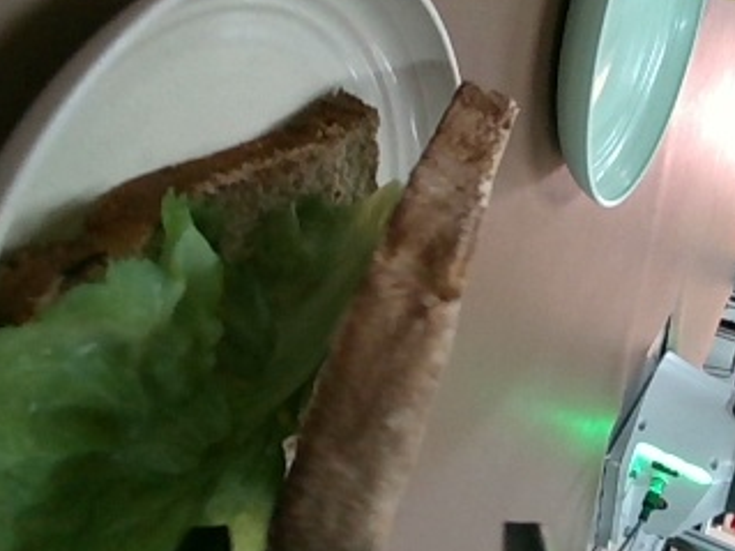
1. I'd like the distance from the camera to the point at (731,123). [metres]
0.958
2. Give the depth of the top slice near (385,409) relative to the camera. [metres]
0.166
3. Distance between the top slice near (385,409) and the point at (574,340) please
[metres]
0.486
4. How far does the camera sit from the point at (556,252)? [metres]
0.525
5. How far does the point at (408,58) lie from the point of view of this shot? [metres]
0.269
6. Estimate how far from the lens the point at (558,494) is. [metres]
0.737
